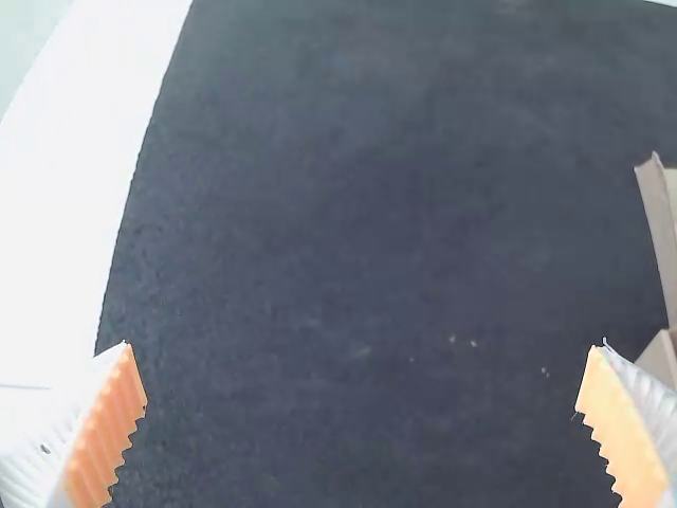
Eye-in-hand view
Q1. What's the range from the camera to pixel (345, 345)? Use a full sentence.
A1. The range from the camera to pixel (345, 345) is 17.3 inches.

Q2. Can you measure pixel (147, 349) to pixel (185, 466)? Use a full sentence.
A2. A string stretched from pixel (147, 349) to pixel (185, 466) would measure 4.1 inches.

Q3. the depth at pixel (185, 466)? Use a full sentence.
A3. Pixel (185, 466) has a depth from the camera of 14.9 inches.

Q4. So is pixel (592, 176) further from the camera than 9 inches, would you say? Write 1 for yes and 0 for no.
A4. 1

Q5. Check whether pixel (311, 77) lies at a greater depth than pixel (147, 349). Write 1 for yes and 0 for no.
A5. 1

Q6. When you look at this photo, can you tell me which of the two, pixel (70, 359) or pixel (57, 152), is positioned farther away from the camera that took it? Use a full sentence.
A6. Of the pair pixel (70, 359) and pixel (57, 152), the one farther out is pixel (57, 152).

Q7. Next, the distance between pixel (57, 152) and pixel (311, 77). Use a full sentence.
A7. The distance from pixel (57, 152) to pixel (311, 77) is 12.6 inches.

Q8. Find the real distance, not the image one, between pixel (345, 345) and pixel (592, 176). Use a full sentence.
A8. A string stretched from pixel (345, 345) to pixel (592, 176) would measure 12.1 inches.

